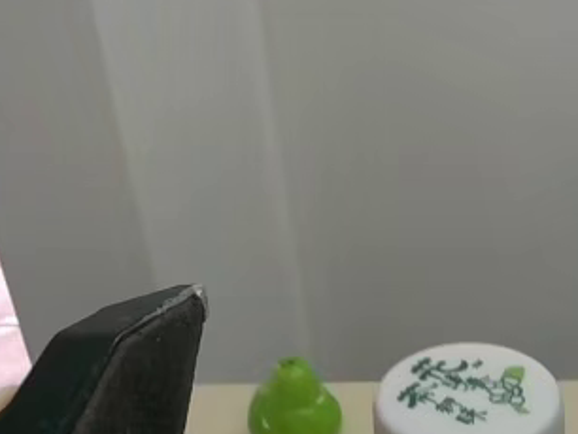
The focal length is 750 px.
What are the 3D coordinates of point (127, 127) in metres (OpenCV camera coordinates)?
(-0.166, -0.094, 0.822)

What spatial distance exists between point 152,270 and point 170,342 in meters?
0.775

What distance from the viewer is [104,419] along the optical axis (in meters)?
0.072

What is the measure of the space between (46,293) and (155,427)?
2.855 feet

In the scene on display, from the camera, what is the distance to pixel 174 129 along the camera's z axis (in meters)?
0.873

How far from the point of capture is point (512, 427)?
4.09 inches

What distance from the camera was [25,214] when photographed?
2.902 ft

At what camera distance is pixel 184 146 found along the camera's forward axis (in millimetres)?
888

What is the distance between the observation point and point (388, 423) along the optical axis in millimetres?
109

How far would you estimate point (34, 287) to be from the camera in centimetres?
91.2

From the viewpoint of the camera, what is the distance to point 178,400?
0.091 m

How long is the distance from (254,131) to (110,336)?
93.1cm

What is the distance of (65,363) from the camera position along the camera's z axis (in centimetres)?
7.6

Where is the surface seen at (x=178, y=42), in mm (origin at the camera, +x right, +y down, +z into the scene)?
(-121, -196, 874)

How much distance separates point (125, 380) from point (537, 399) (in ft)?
0.204

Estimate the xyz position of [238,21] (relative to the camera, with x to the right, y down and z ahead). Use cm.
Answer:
(-5.9, -24.5, 96.2)
